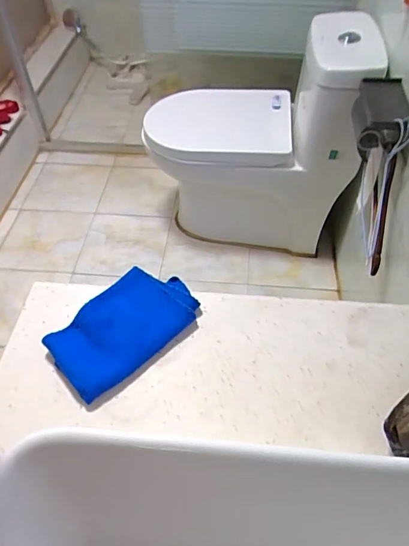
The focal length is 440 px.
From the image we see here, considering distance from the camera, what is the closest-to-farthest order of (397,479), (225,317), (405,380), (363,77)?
(397,479)
(405,380)
(225,317)
(363,77)

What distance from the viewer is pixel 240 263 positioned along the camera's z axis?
1.528 m

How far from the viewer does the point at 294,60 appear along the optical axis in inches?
67.65

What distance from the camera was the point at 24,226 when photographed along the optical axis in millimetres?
1611

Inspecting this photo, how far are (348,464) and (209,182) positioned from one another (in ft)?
3.802

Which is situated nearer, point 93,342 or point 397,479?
point 397,479

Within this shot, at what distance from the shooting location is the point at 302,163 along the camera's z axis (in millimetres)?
1258

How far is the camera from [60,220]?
5.497ft

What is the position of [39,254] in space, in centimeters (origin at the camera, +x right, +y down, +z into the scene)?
(-56.7, -6.5, 150.9)

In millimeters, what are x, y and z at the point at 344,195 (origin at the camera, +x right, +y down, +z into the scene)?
(423, -235, 1324)

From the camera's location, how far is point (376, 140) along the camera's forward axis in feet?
3.224

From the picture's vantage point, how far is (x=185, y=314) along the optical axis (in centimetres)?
45.8

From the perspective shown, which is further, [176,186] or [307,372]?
[176,186]

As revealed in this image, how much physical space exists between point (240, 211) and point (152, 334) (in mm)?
1043

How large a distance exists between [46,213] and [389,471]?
161.3cm

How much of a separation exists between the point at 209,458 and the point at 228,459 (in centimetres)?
1.1

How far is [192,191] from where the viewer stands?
1.387 meters

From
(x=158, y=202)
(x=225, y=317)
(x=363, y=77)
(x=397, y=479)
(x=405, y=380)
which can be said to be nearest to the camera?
(x=397, y=479)

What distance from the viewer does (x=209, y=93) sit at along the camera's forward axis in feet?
4.766

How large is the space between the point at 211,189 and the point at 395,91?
1.872 ft

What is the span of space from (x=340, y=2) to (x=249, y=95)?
511 mm

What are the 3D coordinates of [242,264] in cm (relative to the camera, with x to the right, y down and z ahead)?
(13.3, -2.8, 152.8)

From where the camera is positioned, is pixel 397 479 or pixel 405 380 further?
pixel 405 380
